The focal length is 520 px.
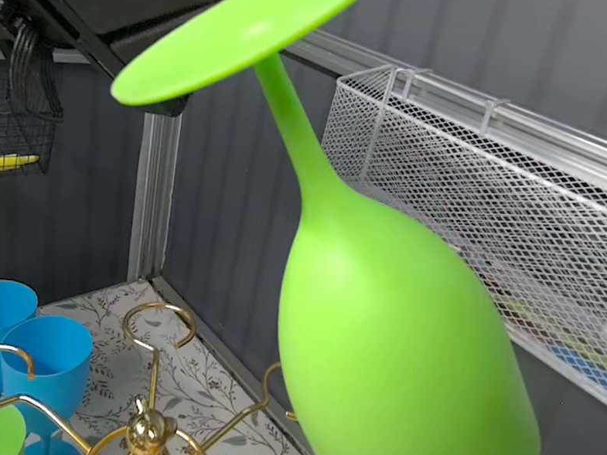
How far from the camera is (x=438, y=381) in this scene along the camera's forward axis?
0.148 metres

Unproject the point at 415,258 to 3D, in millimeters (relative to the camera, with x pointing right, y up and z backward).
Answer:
(32, -8, -154)

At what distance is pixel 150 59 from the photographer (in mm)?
130

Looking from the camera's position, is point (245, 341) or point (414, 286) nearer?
point (414, 286)

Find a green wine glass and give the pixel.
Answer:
(397, 402)

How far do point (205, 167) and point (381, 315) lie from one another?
2.332ft

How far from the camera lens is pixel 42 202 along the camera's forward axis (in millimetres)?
787

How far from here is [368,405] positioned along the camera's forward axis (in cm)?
14.8

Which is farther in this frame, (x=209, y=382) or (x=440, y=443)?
(x=209, y=382)

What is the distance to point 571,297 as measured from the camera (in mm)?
377

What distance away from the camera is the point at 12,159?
583mm

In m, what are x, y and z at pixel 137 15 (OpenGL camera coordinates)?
(-0.058, 0.069, -0.173)

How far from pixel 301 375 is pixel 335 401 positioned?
0.51 inches

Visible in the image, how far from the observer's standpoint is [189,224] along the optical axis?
884 mm

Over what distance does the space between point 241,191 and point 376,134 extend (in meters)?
0.382

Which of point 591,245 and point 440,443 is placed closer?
point 440,443

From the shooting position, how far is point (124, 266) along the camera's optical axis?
95.3 centimetres

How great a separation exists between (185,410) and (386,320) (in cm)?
61.9
